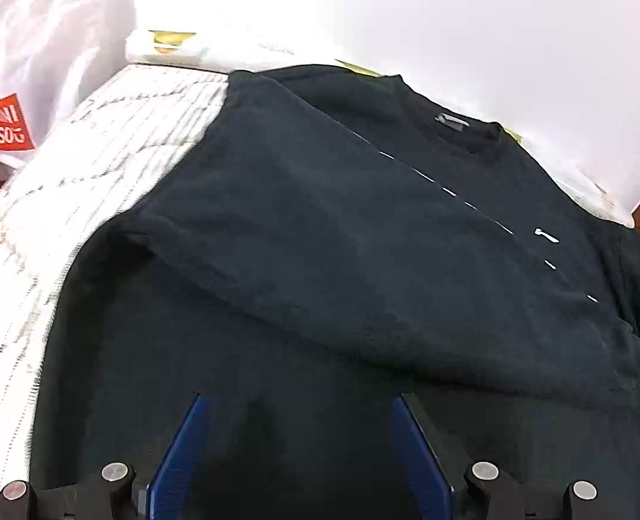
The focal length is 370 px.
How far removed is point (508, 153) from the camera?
1.420ft

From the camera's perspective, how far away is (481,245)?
0.29 metres

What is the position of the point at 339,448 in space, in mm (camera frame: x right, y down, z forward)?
(10, 83, 146)

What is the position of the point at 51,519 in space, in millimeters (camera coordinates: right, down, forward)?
(-60, 56, 48)

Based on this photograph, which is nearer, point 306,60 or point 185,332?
point 185,332

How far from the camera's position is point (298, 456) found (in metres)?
0.14

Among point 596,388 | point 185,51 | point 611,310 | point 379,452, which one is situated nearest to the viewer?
point 379,452

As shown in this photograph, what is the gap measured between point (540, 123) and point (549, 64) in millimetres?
106

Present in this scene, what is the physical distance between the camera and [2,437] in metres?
0.11

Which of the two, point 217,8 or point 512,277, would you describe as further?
point 217,8

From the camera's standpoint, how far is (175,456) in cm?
7.6

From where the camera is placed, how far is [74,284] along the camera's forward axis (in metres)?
0.14

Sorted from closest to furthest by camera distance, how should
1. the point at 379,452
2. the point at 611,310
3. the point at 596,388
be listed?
the point at 379,452
the point at 596,388
the point at 611,310

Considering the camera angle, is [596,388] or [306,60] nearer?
[596,388]

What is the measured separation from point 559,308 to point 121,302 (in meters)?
0.32

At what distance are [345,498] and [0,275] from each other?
0.23 meters

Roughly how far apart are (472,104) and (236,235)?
0.45 meters

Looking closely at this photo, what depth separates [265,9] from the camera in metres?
0.39

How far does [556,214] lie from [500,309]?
0.925 feet

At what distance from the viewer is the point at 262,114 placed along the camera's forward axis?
0.28 meters

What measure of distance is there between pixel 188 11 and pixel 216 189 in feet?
1.18

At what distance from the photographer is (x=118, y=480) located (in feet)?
0.20

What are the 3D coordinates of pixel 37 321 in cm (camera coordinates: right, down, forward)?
(-15.4, 2.8, 15.2)
